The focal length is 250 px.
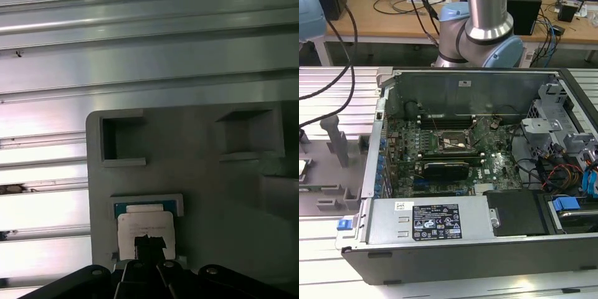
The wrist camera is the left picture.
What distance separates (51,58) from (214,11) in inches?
5.79

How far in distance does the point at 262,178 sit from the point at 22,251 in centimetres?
21.1

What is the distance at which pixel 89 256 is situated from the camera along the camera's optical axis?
20.4 centimetres

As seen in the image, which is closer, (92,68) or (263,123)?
(263,123)

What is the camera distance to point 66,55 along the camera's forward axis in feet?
0.692

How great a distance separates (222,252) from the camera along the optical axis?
0.667 feet

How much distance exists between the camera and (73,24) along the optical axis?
0.213 m

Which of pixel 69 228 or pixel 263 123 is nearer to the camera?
pixel 263 123

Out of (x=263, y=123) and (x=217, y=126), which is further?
(x=217, y=126)

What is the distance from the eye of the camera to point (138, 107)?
8.32 inches

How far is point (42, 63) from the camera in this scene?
0.210 meters

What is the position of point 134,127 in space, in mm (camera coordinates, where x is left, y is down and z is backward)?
(12, -18, -205)

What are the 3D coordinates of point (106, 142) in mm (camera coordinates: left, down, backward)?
(31, -5, -175)

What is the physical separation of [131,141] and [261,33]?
14.8 cm

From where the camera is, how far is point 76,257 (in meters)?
0.204

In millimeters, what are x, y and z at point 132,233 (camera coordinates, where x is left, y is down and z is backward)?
(13, 64, -186)

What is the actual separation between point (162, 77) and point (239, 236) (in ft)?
0.482

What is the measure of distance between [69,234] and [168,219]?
8.7 cm

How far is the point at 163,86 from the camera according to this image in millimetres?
215

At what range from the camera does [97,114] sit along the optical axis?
167 millimetres

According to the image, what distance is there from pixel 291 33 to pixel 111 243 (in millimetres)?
235
